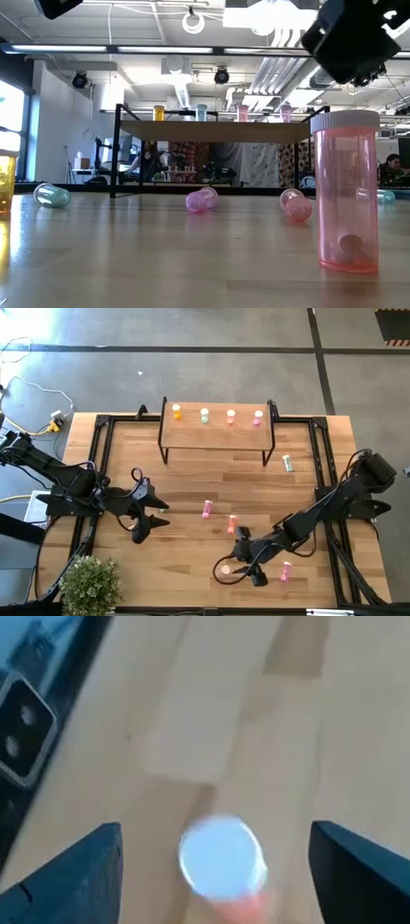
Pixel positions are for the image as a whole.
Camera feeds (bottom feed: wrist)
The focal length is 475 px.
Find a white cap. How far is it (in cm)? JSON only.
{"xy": [221, 855], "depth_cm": 15.2}
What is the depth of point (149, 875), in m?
0.217
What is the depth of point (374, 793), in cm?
21.5
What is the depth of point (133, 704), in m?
0.265
